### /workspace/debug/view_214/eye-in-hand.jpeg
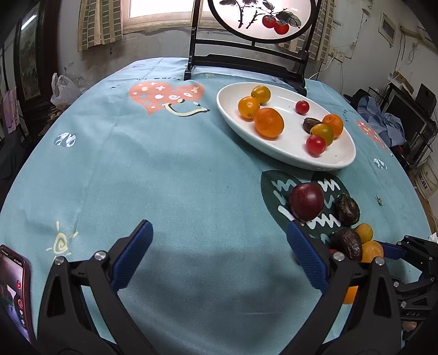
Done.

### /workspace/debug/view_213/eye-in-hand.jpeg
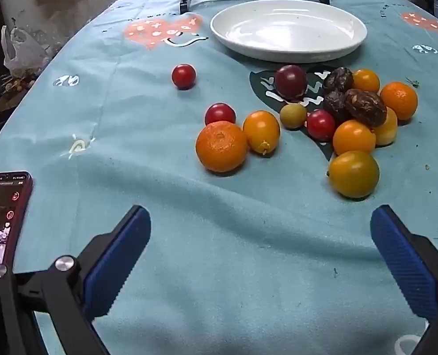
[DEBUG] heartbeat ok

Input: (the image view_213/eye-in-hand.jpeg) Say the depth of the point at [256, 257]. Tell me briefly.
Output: 184mm, roughly.
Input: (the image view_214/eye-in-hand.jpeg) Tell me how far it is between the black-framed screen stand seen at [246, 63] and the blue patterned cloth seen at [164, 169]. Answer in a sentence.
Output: The distance is about 425mm.
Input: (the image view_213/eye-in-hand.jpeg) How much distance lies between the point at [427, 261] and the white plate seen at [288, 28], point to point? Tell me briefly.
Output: Roughly 454mm in a straight line.
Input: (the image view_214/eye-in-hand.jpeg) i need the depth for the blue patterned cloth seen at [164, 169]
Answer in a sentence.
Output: That's 178mm.
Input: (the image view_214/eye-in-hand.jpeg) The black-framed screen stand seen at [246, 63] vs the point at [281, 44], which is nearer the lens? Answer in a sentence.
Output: That would be the black-framed screen stand seen at [246, 63].
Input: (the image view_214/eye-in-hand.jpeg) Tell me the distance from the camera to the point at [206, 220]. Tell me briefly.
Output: About 149mm from the camera.
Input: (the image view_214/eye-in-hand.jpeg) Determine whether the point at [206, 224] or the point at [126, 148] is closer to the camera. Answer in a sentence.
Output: The point at [206, 224] is in front.
